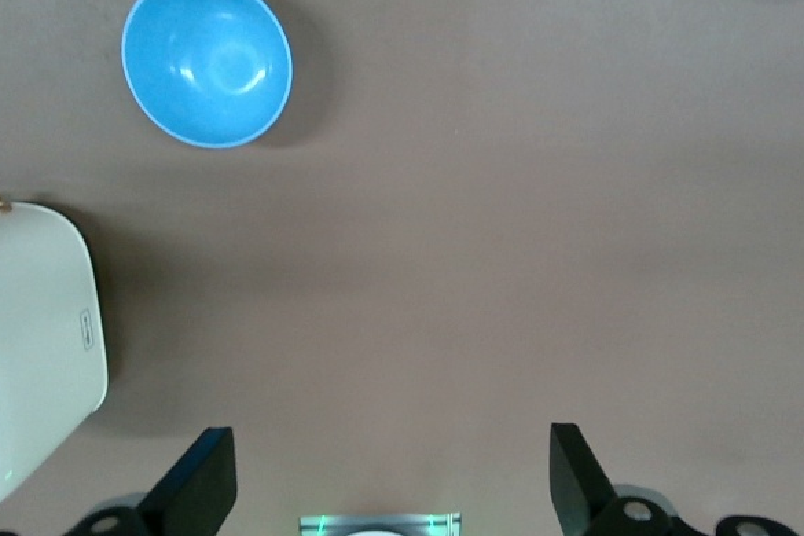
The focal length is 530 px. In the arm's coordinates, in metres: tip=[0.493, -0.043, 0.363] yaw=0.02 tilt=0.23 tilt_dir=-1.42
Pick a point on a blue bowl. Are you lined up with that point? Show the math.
Blue bowl: pixel (206, 50)
Going straight down, the gripper lands at: (405, 179)
Gap right in the image ≈ -0.174 m
Gap up in the image ≈ 0.123 m
Image right, in the arm's axes = (cos(yaw), sin(yaw)) = (cos(0.02), sin(0.02)) = (1.000, 0.020)
Image up, in the arm's axes = (-sin(yaw), cos(yaw)) = (-0.020, 1.000)
Move = gap right * image right + gap up * image up = -0.174 * (1.000, 0.020) + 0.123 * (-0.020, 1.000) = (-0.176, 0.120) m
New position = tip + move = (0.493, -0.043) + (-0.176, 0.120) = (0.317, 0.077) m
Distance to move = sqrt((-0.176)^2 + 0.120^2) = 0.213 m
Lined up (within 0.02 m)? 0.213 >= 0.02, so no
